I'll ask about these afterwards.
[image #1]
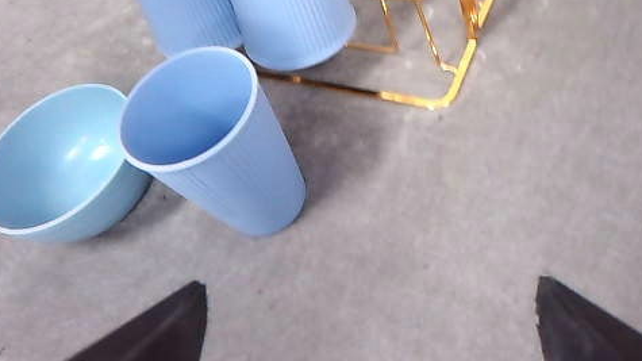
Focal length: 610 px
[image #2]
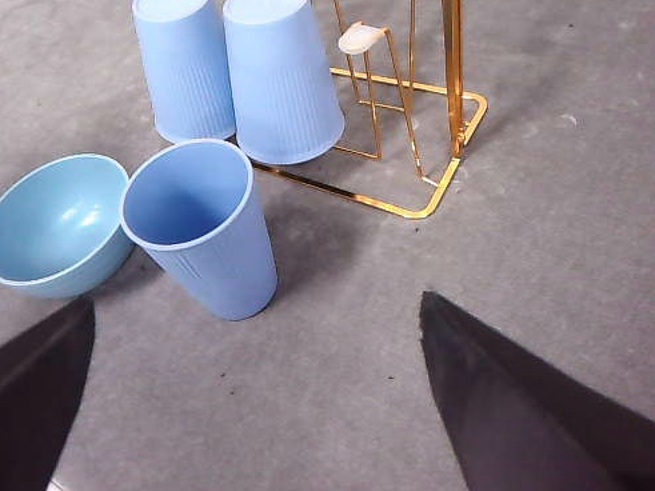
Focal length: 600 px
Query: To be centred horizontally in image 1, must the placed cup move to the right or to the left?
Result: right
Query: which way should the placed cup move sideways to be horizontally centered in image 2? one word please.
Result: right
